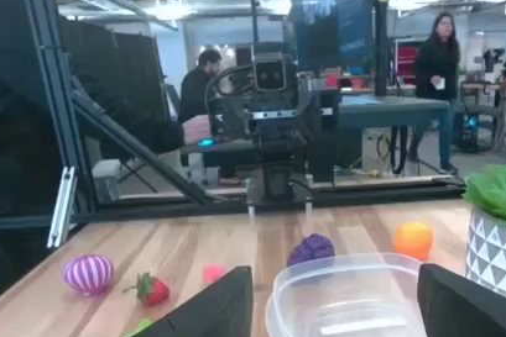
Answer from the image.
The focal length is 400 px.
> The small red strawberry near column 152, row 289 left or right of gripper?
left
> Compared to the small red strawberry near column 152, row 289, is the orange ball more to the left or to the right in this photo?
right
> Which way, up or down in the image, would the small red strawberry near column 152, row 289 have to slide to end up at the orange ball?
up
